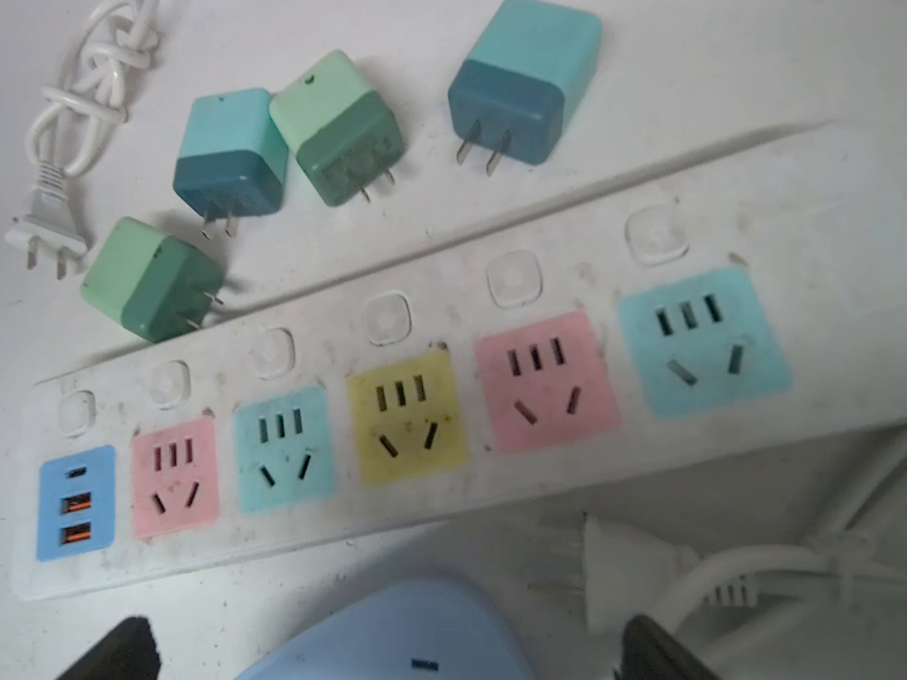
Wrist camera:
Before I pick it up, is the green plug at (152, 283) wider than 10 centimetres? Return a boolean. false
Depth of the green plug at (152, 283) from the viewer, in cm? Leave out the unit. 19.6
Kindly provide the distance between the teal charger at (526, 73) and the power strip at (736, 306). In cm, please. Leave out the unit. 10.2
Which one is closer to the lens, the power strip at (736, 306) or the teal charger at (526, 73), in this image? power strip
